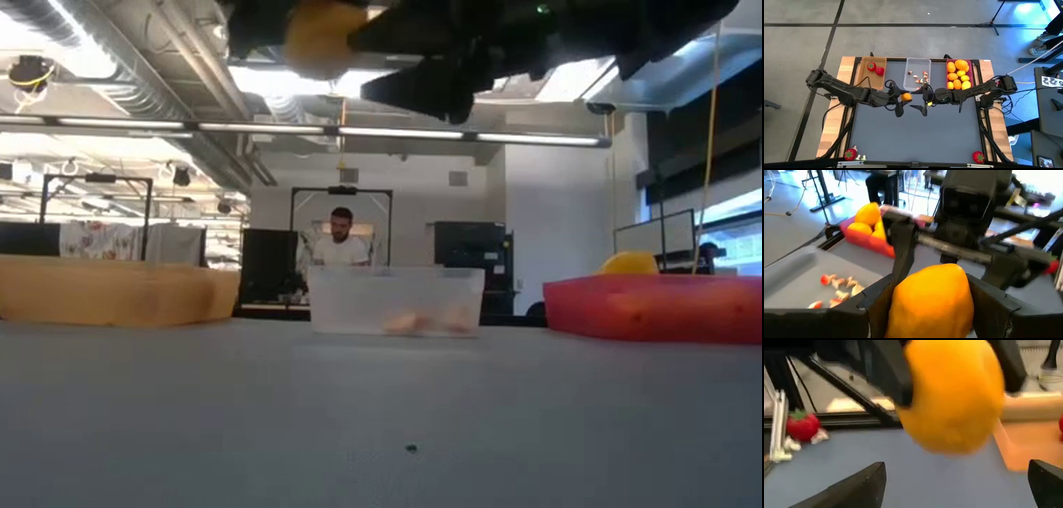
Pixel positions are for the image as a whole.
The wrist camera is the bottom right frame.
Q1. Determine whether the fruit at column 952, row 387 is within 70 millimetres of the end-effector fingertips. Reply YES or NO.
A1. YES.

